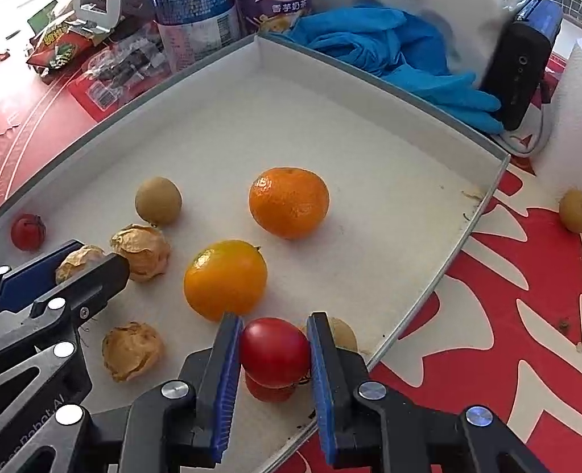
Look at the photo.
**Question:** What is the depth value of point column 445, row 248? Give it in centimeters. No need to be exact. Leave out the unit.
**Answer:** 17

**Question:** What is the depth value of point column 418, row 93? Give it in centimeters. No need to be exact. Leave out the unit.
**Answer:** 20

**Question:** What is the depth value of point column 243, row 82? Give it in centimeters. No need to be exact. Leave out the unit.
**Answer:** 26

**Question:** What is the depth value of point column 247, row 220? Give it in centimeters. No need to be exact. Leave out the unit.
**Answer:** 19

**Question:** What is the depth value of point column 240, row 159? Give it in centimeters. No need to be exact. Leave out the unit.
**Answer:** 21

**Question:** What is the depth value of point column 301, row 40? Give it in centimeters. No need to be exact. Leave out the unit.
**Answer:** 25

